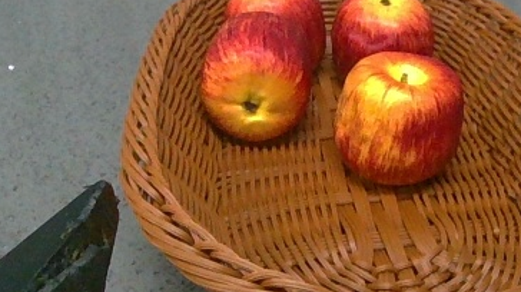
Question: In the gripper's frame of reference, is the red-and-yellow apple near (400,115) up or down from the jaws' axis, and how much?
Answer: Down 0.089 m

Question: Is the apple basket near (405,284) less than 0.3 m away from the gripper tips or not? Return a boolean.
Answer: True

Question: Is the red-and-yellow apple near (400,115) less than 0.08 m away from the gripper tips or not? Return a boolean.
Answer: False

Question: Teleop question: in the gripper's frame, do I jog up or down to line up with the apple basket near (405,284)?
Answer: Down

